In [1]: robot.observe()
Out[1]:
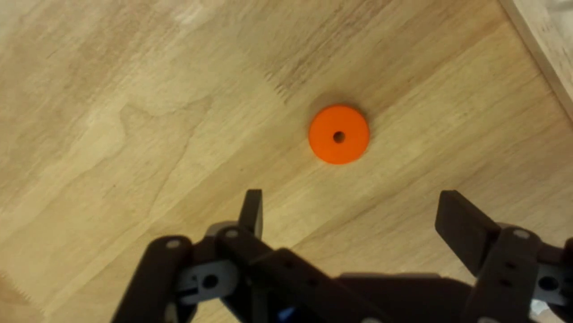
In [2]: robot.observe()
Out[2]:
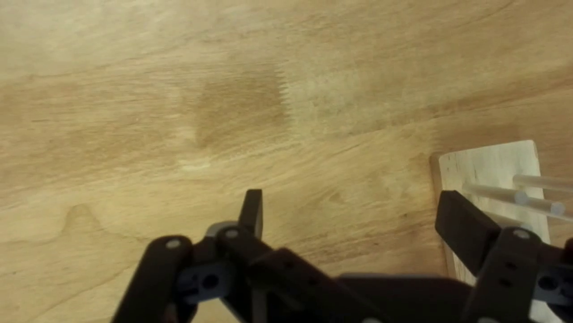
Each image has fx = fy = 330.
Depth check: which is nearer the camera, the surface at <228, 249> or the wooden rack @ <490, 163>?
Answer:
surface at <228, 249>
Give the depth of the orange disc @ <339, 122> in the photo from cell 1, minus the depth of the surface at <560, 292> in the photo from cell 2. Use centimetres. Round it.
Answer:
8
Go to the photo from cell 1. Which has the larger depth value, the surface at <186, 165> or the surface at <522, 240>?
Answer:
surface at <186, 165>
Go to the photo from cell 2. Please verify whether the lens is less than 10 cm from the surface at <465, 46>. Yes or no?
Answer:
No
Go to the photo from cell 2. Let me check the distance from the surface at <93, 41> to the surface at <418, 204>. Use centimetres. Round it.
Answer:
22
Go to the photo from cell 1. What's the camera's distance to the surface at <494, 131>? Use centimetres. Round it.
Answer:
20
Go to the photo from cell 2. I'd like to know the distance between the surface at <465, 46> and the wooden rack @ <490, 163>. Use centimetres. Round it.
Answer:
7
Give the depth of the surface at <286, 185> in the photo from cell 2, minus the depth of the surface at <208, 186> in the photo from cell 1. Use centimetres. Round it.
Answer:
-3
